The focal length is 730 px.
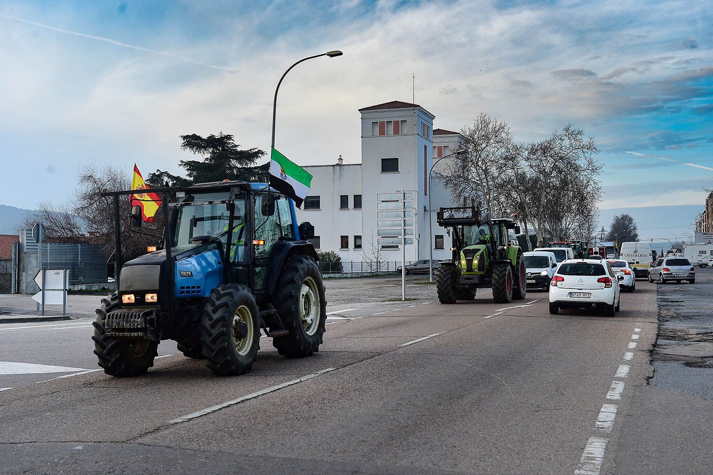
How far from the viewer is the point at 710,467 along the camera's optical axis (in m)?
5.53

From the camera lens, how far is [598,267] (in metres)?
20.2

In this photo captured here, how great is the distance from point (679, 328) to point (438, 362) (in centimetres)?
897

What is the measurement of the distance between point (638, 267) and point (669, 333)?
38987mm

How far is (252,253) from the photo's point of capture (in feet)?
33.7

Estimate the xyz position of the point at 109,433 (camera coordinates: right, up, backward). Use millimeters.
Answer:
(-2172, -1724, -6449)

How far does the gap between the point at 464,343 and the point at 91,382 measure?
663cm

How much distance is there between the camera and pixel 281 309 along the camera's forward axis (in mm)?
10828

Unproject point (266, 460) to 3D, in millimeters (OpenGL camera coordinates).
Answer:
(-682, -1690, -5578)

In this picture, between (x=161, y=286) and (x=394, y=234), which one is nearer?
(x=161, y=286)

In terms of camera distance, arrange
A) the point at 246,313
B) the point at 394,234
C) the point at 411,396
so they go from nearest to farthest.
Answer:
the point at 411,396 → the point at 246,313 → the point at 394,234

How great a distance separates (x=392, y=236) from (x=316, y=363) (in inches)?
707

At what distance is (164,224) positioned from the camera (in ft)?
31.4

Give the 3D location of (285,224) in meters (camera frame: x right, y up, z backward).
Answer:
(-1.13, 0.20, -11.77)

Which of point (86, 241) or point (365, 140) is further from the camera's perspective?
point (365, 140)

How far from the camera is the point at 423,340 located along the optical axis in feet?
45.6

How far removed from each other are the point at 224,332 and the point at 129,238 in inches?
1210

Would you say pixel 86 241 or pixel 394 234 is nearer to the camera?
pixel 394 234

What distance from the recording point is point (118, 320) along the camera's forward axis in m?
8.97

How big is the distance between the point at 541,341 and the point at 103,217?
3575 centimetres

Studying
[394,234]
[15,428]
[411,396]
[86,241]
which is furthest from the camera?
[86,241]

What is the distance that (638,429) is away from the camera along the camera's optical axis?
6738 mm

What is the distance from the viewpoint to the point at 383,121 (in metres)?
70.5
